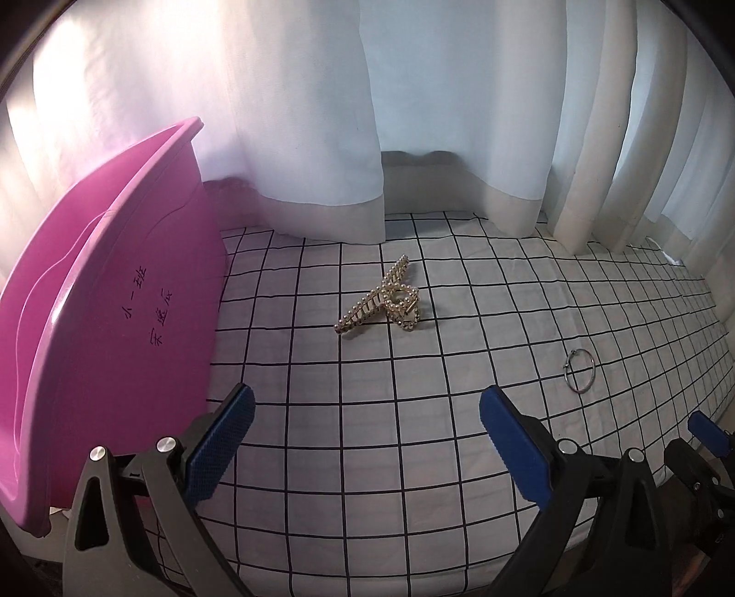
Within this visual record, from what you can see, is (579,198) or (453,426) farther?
(579,198)

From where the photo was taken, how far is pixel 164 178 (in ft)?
0.529

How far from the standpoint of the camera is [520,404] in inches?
8.73

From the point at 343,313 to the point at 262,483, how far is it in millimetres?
182

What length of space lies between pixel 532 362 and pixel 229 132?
16.53 inches

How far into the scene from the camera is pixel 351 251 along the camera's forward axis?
333 millimetres

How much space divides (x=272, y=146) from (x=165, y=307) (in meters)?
0.177

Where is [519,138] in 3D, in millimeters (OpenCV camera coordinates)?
(159, -177, 226)

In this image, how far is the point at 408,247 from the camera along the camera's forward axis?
0.334 meters

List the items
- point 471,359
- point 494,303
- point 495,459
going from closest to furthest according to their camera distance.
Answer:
point 495,459 → point 471,359 → point 494,303

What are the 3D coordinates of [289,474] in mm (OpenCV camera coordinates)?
(-65, 139, 197)

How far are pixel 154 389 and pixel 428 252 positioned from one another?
0.309 m

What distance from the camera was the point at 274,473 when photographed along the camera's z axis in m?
0.197

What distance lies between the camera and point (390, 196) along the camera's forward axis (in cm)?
35.5

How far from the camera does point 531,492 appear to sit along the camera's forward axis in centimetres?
6.0

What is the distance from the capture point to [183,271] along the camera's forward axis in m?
0.204

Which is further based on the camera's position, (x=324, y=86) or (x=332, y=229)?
(x=332, y=229)
